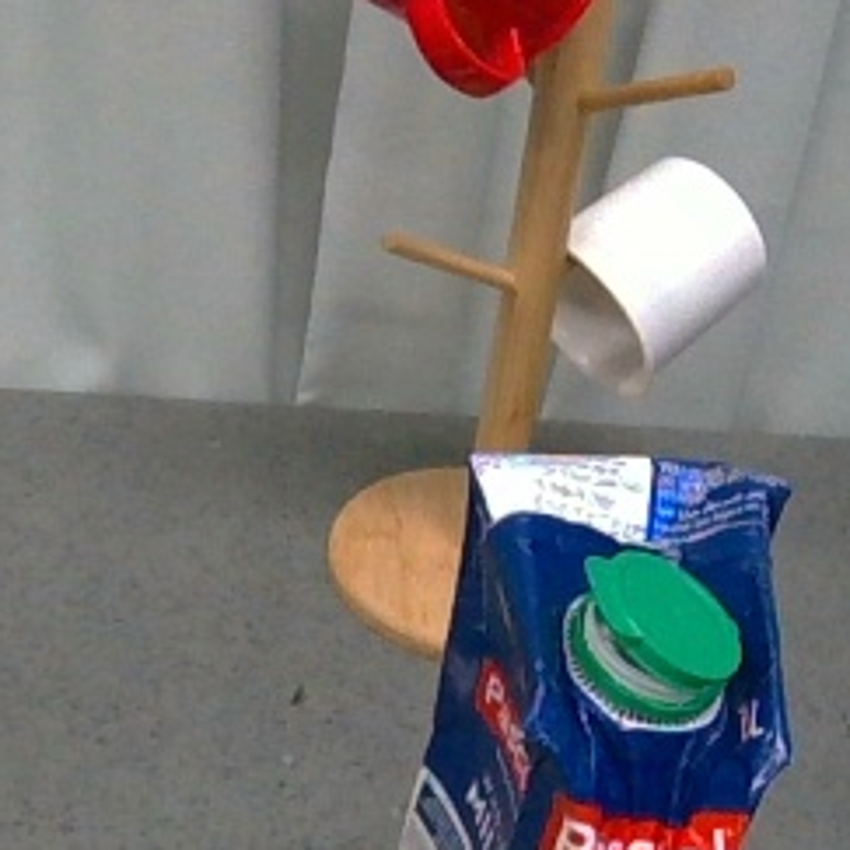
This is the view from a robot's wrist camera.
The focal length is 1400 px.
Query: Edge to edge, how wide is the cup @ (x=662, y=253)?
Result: Approximately 8.7 centimeters.
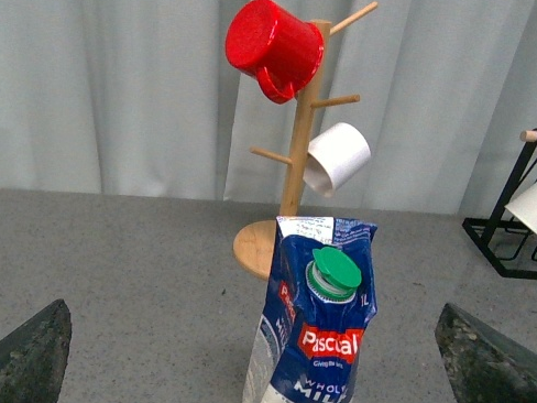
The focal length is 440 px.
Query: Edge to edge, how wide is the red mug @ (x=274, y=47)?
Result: Approximately 9.3 centimeters.
